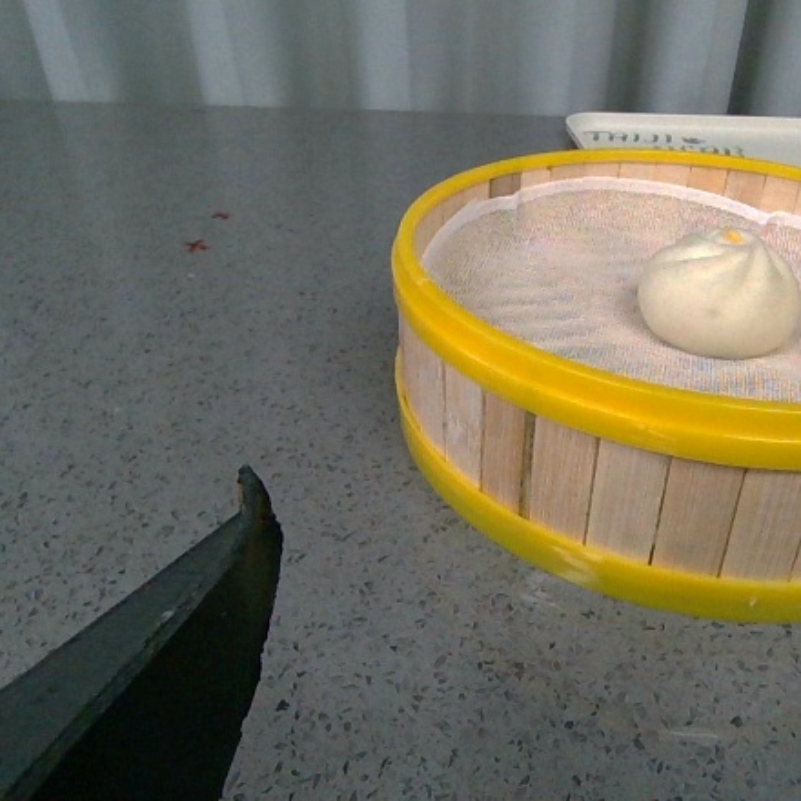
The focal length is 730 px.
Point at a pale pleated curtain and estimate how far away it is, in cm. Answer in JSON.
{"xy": [476, 17], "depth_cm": 68.5}
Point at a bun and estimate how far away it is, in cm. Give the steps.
Pixel: (719, 292)
Edge pixels: (638, 294), (800, 294)
Size in pixels = 800 − 638 = 162 px
Physical size ≈ 5.7 cm
Depth = focal length × physical size ÷ size in pixels = 730 × 5.7 ÷ 162 = 25.7 cm
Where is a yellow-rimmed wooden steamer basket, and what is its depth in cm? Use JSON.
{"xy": [658, 481], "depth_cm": 17.7}
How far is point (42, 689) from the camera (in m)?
0.06
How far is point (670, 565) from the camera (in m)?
0.19
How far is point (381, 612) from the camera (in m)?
0.19
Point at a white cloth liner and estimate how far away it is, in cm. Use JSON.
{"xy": [530, 273], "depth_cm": 30.9}
